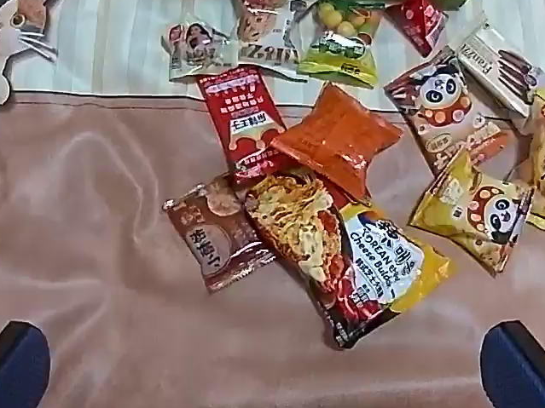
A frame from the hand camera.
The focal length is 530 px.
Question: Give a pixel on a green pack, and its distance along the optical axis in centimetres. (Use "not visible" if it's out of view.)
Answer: x=341, y=41, 45 centimetres

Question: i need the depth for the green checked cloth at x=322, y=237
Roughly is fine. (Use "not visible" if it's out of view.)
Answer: not visible

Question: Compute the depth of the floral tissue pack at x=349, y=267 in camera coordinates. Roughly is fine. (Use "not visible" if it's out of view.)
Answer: not visible

